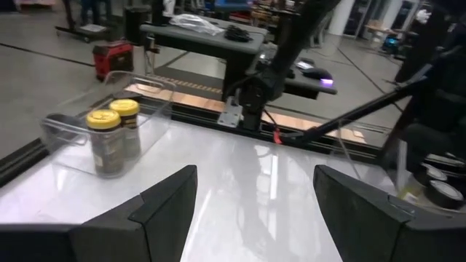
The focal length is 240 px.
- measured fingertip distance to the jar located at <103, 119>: 34.7 centimetres
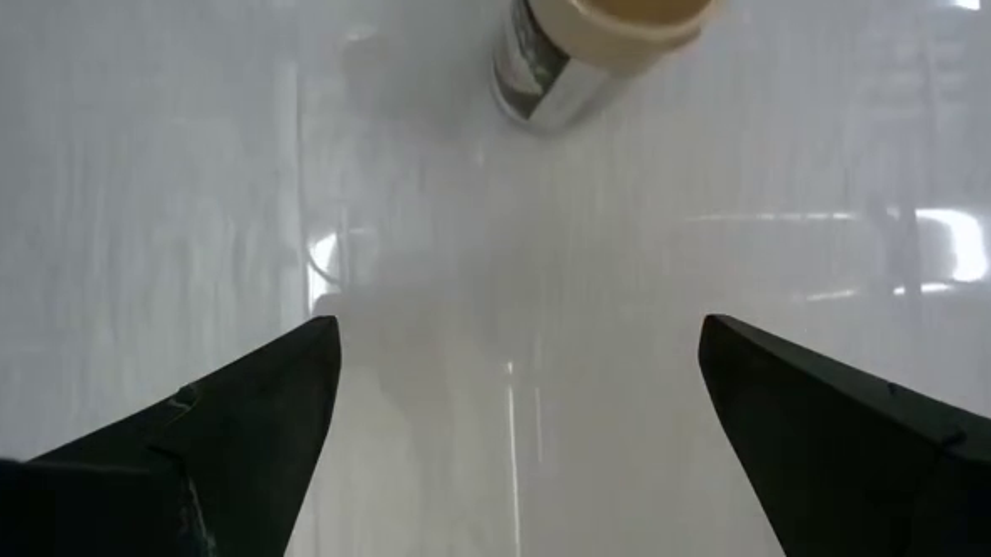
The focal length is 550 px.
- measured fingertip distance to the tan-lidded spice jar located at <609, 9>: 10.0 centimetres
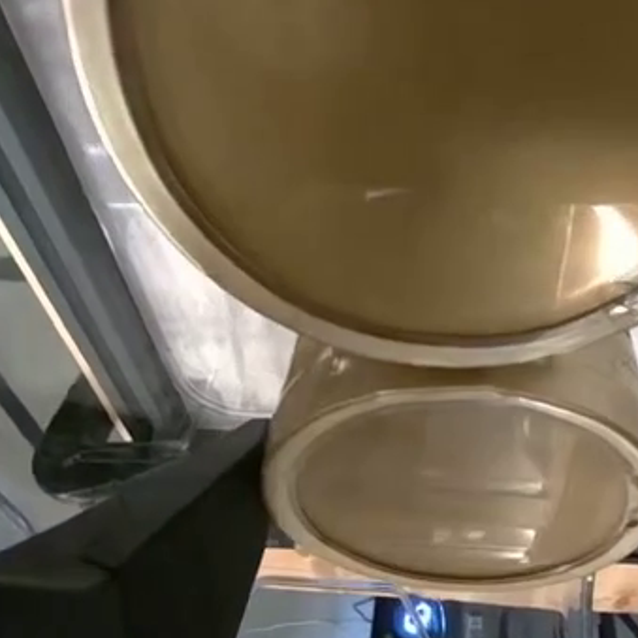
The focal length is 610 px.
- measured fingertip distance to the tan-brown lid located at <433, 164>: 5.8 centimetres
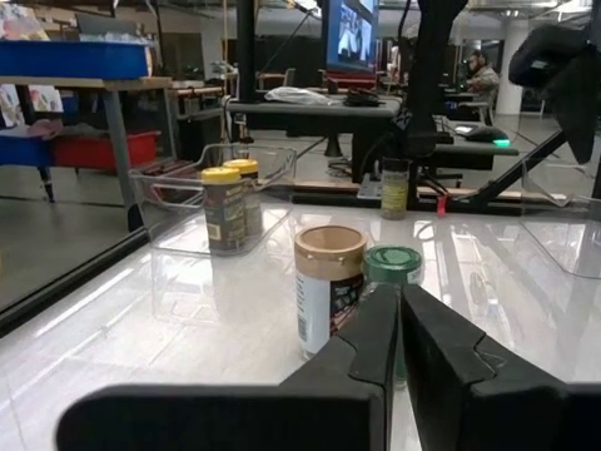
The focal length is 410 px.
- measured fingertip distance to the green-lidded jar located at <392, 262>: 18.0 centimetres
